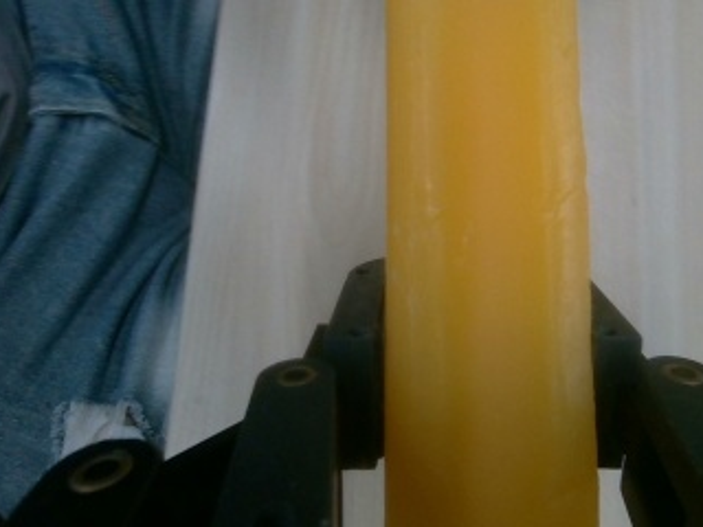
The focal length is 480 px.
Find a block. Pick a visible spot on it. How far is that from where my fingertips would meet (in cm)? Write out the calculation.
Where the fingertips would meet: at (456, 291), depth: about 11.2 cm
Block: at (484, 264), depth: about 7.3 cm
Forward = object depth - fingertip depth = 7.3 - 11.2 = -3.9 cm
Right of the fingertips: about 0.1 cm
Down from the fingertips: about -0.6 cm
Total distance = sqrt(forward^2 + right^2 + down^2) = sqrt((-3.9)^2 + 0.1^2 + (-0.6)^2) = 3.9 cm
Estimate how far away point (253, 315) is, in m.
0.20
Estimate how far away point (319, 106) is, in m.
0.21
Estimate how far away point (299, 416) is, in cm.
6.2
